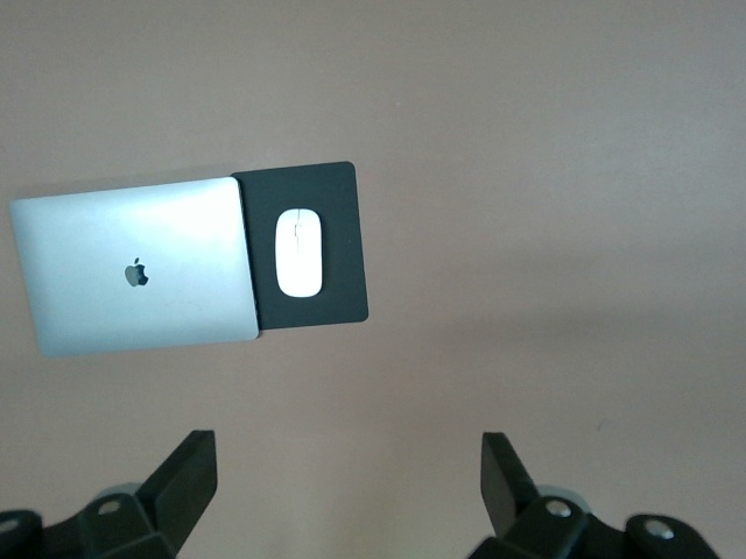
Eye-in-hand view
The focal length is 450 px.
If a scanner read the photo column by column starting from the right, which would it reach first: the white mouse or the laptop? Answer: The white mouse.
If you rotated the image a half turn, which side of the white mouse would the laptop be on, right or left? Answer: Right.
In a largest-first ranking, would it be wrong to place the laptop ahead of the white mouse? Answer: No.
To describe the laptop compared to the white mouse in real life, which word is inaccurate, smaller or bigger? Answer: Smaller.
